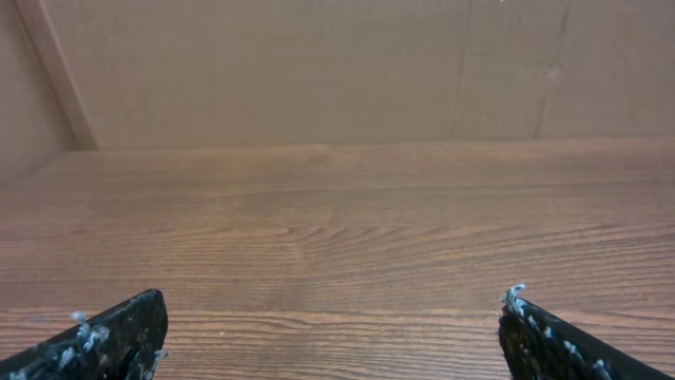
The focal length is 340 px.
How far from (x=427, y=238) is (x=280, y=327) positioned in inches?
7.32

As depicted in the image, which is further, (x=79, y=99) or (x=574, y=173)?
(x=79, y=99)

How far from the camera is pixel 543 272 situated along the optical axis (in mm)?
328

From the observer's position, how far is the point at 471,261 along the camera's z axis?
0.347 m

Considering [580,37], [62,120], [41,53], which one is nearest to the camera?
[580,37]

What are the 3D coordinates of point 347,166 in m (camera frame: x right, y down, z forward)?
(0.014, -0.038, 0.542)

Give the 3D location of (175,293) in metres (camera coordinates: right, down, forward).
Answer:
(-0.157, 0.100, 0.329)

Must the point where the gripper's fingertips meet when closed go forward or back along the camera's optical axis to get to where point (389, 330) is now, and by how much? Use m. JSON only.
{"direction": "forward", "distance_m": 0.187}

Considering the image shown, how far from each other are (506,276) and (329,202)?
226mm

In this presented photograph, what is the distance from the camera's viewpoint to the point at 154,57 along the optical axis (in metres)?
0.569

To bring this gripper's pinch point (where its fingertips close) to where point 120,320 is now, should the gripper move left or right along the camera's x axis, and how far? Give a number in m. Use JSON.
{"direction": "left", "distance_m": 0.048}

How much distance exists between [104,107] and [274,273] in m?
0.509

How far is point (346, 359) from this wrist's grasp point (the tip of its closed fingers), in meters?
0.193

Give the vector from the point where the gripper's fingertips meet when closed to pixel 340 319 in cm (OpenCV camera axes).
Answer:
(0.2, 7.7, 19.9)

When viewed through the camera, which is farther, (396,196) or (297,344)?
(396,196)

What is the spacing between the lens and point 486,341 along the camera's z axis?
26.8 centimetres

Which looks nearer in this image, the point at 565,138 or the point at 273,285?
the point at 273,285

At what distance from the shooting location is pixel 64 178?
1.824 ft

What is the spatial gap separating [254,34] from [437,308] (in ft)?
1.580

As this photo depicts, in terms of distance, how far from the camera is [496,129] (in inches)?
23.63

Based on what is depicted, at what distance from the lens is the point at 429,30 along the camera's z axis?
0.528m

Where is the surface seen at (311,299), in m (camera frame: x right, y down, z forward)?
(-0.025, 0.100, 0.315)

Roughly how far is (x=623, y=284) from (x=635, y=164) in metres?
0.287

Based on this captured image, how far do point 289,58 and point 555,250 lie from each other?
1.513 ft

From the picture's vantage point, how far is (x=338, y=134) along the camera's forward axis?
620 millimetres

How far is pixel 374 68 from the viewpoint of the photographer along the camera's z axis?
56.0 cm

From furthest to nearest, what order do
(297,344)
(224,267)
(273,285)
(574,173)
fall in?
(574,173) > (224,267) > (273,285) > (297,344)
